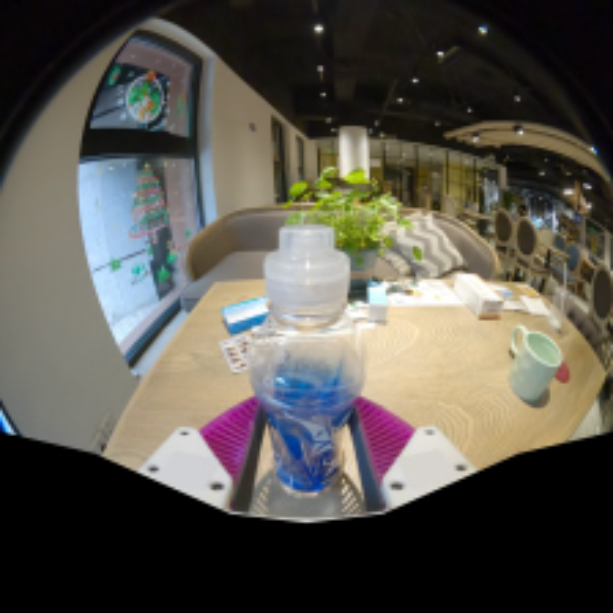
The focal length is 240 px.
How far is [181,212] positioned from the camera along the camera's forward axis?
4.478ft

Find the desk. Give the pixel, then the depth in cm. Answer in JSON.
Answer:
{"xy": [439, 357], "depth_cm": 36.0}

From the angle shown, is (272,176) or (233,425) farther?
(272,176)

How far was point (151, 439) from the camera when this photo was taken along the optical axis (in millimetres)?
225

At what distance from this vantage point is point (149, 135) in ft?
2.639

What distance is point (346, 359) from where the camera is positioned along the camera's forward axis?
102 millimetres

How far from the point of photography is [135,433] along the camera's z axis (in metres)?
0.226

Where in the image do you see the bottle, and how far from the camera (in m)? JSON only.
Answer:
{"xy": [307, 370], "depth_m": 0.098}

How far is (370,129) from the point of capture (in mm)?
4475

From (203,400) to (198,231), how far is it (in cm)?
163.7

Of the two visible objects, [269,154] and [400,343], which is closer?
[400,343]

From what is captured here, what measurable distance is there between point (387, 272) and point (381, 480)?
50.00 inches

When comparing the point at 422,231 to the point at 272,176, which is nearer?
the point at 422,231

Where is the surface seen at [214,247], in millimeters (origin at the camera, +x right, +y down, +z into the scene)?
(-568, -351, 1354)

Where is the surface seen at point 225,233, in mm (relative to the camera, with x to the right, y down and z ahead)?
(-540, -467, 1458)

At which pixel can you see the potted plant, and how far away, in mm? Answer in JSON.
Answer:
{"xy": [346, 209], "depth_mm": 467}

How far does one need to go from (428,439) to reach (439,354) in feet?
1.092

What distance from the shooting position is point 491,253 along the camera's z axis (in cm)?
105.0

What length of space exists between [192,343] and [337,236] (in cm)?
36.3

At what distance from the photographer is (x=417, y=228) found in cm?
130.4
